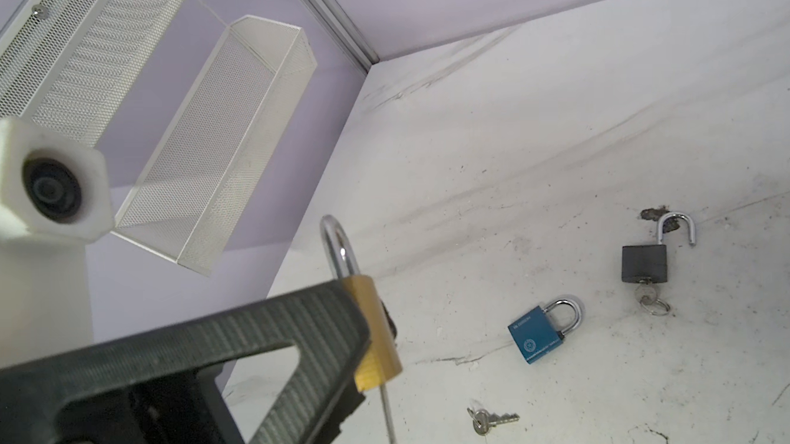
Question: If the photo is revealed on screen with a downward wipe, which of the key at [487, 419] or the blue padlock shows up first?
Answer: the blue padlock

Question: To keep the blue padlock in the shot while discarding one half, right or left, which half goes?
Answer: left

